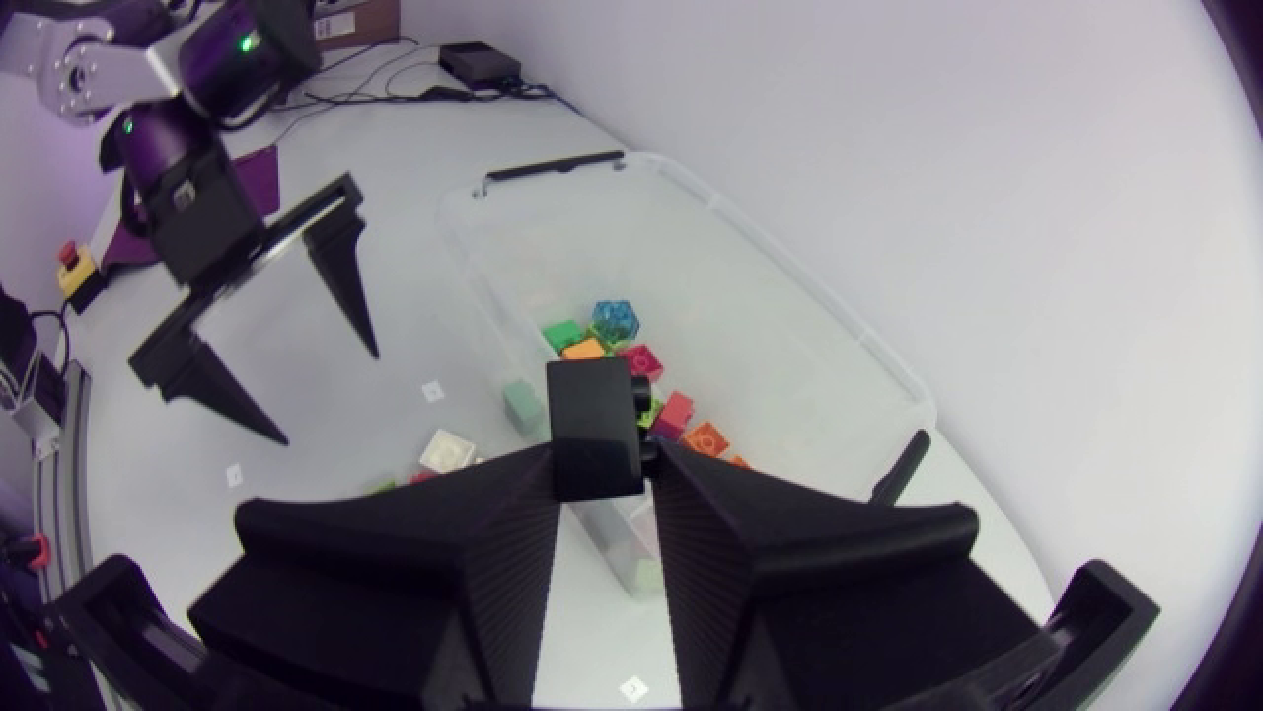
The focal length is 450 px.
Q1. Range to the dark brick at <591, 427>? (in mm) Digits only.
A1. 105

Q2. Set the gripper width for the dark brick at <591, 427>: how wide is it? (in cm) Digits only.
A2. 2.1

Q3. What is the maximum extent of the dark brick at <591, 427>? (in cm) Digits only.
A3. 3.4

